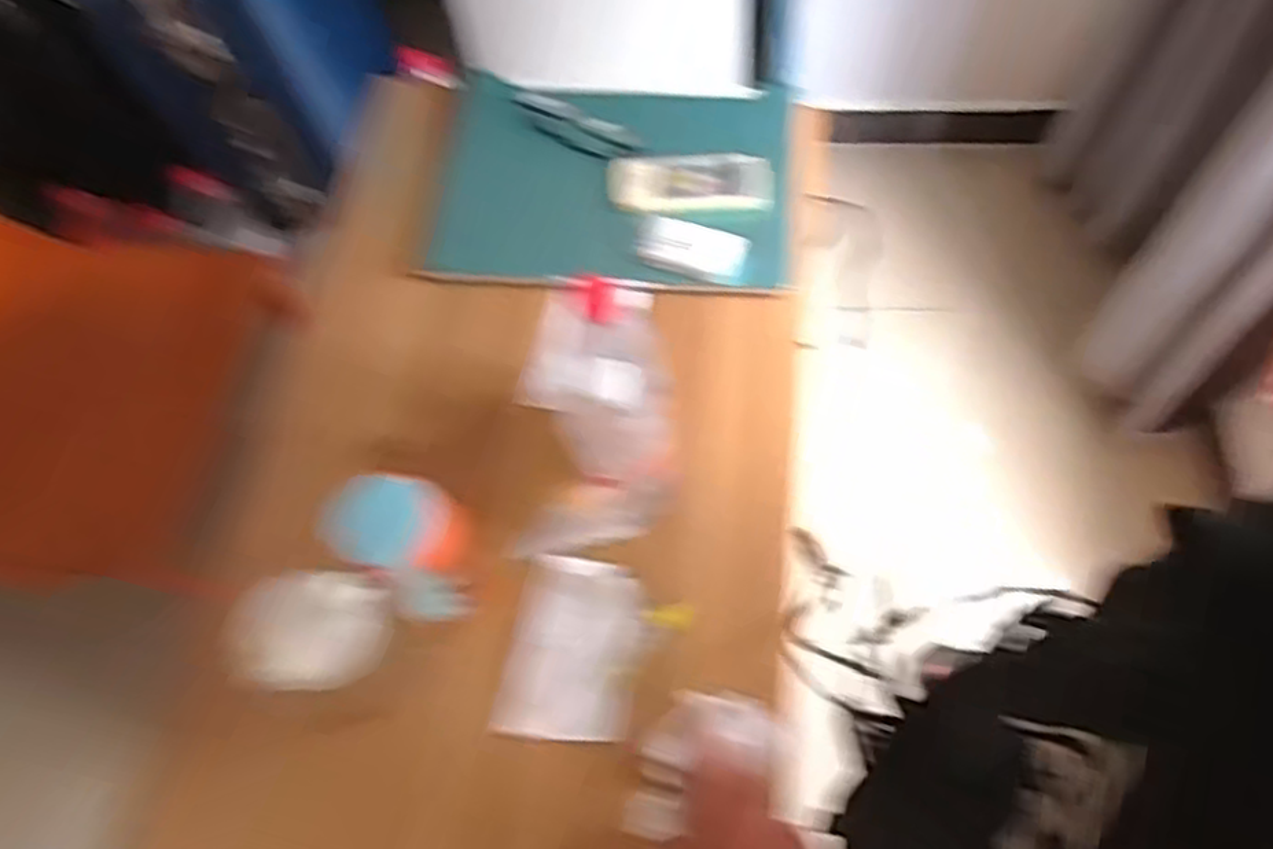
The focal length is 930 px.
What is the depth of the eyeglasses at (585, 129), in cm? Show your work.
Edges: (513, 94), (638, 154)
Actual size ≈ 14.2 cm
Apparent size = sqrt((638 - 513)^2 + (154 - 94)^2) = 139 px
Depth = focal length * actual size / apparent size = 930 * 14.2 / 139 = 95.0 cm
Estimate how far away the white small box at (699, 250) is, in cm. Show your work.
Edges: (636, 237), (746, 264)
Actual size ≈ 10.7 cm
Apparent size = sqrt((746 - 636)^2 + (264 - 237)^2) = 113 px
Depth = focal length * actual size / apparent size = 930 * 10.7 / 113 = 88.1 cm
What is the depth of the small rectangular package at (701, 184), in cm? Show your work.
Edges: (606, 188), (775, 182)
Actual size ≈ 16.6 cm
Apparent size = sqrt((775 - 606)^2 + (188 - 182)^2) = 169 px
Depth = focal length * actual size / apparent size = 930 * 16.6 / 169 = 91.3 cm
